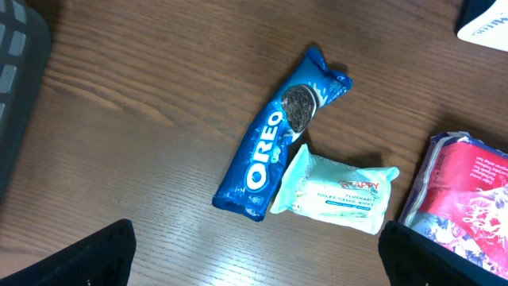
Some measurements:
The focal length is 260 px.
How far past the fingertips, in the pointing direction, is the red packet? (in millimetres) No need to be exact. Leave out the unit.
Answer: 124
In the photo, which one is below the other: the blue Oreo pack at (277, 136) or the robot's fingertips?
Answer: The robot's fingertips.
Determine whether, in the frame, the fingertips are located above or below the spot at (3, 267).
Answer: Above.
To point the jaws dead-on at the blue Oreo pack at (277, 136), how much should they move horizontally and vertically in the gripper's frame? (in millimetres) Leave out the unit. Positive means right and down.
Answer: 22, 38
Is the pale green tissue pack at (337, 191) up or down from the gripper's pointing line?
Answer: down
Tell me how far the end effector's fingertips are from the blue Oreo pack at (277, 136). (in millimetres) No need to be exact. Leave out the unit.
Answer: 176
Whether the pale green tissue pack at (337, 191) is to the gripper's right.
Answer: Yes.
